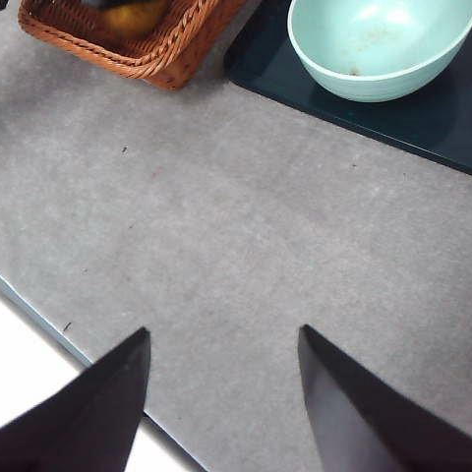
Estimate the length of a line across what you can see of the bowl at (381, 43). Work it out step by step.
Actual size: about 9.9 cm
Opposite edges: (295, 51), (458, 51)
Size in the image = 458 - 295 = 163 px
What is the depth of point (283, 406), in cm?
27.9
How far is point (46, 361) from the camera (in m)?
0.342
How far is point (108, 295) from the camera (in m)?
0.345
